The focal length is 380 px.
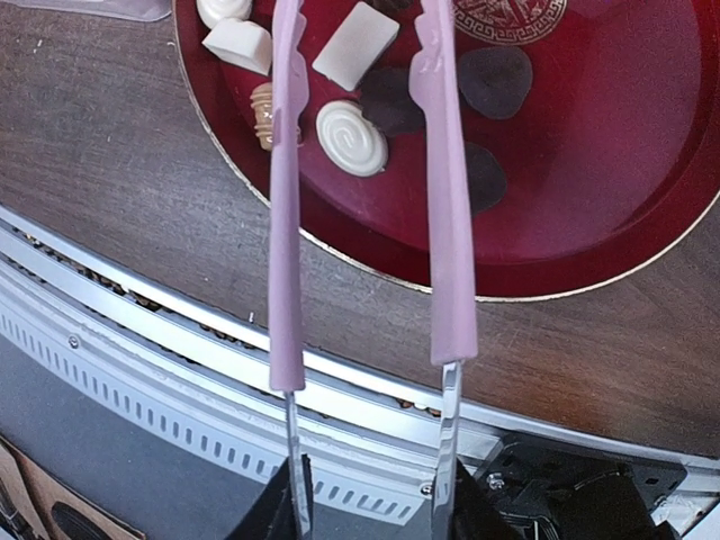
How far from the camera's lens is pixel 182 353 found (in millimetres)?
220

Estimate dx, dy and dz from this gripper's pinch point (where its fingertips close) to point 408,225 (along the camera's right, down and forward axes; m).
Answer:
(0.019, -0.074, 0.086)

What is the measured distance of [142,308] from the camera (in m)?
0.214

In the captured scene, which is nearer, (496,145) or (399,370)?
(496,145)

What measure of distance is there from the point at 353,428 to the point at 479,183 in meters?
0.165

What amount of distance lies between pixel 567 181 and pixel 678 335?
0.445ft

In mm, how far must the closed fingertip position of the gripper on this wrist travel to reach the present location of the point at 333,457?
156

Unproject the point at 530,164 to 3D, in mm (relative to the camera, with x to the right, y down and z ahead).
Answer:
(78, -48, 165)

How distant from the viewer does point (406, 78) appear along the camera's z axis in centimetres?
14.0

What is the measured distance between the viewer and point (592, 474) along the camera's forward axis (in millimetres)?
206

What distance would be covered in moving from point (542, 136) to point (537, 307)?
3.48 inches

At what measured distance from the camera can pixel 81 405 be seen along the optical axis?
247mm

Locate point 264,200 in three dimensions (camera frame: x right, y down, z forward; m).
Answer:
(-0.043, -0.028, 0.157)

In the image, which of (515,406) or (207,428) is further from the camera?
(207,428)

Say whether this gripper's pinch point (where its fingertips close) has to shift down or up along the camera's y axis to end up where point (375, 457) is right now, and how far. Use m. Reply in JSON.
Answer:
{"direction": "down", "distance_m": 0.069}

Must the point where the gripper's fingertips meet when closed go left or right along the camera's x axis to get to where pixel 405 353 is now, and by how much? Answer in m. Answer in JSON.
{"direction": "right", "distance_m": 0.020}

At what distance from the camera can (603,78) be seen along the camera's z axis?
14.7 cm

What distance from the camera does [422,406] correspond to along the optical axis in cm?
21.9

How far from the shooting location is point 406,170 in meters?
0.171

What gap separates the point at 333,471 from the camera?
9.21 inches

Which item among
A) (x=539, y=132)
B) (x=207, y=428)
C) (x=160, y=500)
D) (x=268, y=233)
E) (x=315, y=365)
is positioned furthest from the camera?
(x=160, y=500)

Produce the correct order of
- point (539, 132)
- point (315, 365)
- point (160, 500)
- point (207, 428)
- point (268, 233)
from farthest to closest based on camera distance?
point (160, 500), point (207, 428), point (315, 365), point (268, 233), point (539, 132)

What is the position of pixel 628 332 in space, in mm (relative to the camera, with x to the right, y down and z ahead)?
(156, 39, 188)

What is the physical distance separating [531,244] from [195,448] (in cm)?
26.3

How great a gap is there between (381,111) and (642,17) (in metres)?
0.154

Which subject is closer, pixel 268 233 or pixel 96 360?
pixel 268 233

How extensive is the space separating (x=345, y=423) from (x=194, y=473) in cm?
14.2
